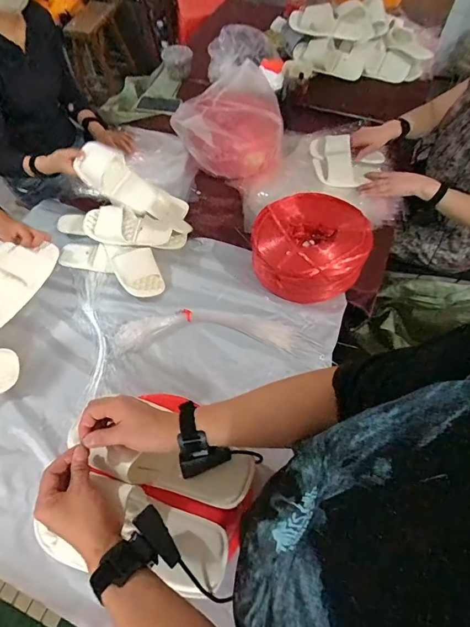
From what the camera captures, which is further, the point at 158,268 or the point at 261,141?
the point at 261,141

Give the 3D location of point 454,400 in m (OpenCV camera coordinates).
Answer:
(0.149, 0.059, 0.264)

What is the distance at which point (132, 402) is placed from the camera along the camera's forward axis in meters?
0.50

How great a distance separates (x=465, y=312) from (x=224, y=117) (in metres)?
0.89

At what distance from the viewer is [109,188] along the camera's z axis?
1025mm

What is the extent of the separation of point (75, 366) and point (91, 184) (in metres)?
0.47

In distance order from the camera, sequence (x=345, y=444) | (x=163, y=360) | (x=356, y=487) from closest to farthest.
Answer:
(x=356, y=487)
(x=345, y=444)
(x=163, y=360)

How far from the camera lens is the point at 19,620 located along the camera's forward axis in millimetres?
678

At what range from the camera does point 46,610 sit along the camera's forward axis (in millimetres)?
681

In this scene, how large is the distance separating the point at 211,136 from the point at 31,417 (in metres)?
0.88

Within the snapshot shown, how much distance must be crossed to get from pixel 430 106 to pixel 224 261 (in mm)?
730

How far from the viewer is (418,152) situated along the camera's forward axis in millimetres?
1232

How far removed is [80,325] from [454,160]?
1058 millimetres

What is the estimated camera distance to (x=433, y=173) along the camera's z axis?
1.09 m

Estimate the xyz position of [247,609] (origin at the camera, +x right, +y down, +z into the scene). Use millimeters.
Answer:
(11, 264, 349)

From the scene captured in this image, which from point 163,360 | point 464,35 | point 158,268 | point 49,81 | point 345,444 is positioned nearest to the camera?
point 345,444

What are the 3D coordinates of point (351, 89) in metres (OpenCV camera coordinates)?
(0.430, -0.825, 1.440)

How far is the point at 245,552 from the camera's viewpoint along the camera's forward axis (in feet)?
1.37

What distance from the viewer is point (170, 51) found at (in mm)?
1570

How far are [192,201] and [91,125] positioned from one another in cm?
54.8

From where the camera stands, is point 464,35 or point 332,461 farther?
point 464,35

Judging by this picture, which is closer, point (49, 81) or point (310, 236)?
point (310, 236)

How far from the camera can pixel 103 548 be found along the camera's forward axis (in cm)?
42.6
